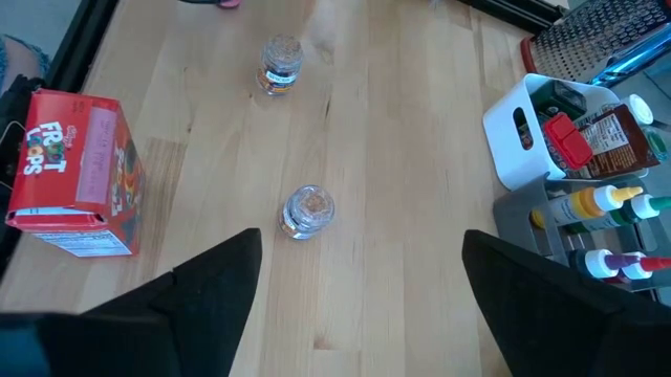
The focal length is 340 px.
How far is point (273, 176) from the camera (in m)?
0.345
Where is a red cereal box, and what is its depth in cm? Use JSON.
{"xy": [80, 174], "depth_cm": 17.2}
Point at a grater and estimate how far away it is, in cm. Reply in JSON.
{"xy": [609, 27], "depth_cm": 48.0}
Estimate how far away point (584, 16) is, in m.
0.508
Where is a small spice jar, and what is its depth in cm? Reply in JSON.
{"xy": [308, 209], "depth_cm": 28.6}
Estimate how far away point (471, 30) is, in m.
0.555
